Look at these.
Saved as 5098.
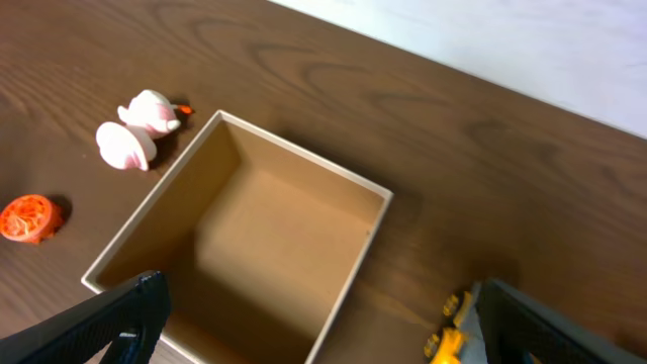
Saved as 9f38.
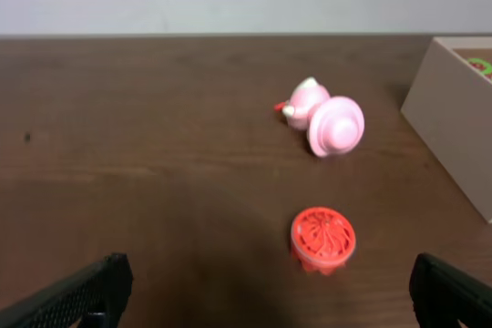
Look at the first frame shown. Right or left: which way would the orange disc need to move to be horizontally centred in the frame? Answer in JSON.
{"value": "right"}
